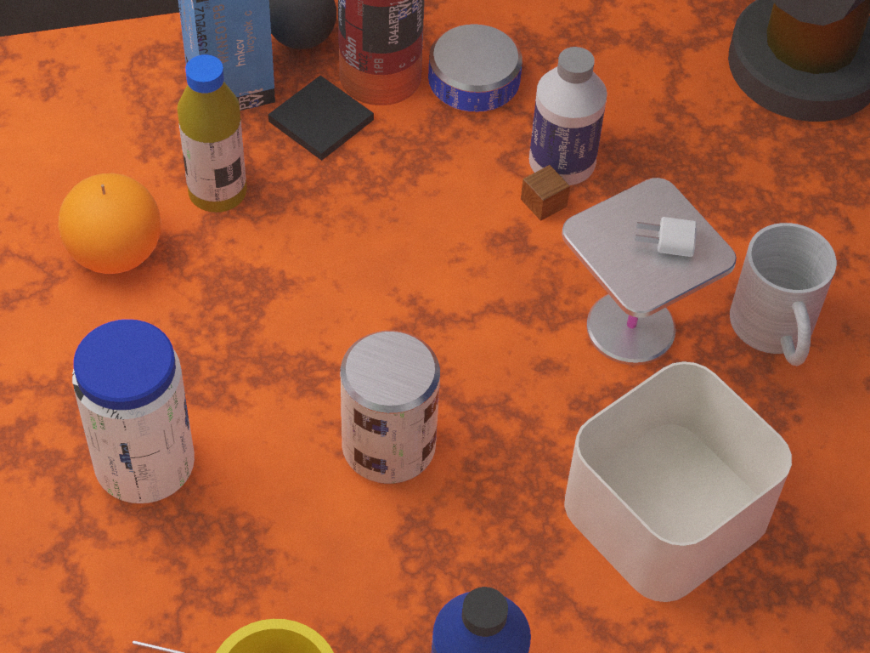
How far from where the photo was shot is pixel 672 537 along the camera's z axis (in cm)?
132.0

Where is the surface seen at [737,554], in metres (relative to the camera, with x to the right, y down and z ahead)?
(0.230, 0.174, 1.313)

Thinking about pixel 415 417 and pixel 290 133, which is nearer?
pixel 415 417

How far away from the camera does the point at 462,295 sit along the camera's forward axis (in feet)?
4.762

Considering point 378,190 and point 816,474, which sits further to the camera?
point 378,190

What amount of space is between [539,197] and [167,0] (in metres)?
0.520

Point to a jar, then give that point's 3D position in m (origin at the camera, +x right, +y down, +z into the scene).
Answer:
[133, 410], at (-0.214, 0.059, 1.222)

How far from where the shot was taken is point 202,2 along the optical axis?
144.4cm

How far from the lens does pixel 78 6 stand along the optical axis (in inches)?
69.08

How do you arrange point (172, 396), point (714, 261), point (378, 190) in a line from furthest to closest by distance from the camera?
point (378, 190)
point (714, 261)
point (172, 396)

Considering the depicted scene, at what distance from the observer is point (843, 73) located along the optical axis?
156.8cm

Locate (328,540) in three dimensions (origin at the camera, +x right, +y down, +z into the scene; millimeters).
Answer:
(-81, 163, 1313)

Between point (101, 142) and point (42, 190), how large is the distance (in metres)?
0.072

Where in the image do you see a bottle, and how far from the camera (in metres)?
[211,138], 1.417 metres

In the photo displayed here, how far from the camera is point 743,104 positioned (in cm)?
158.9

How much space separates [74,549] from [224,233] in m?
0.321

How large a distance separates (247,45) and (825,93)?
0.519 metres

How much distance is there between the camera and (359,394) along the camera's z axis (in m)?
1.259

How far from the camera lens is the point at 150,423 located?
1.235m
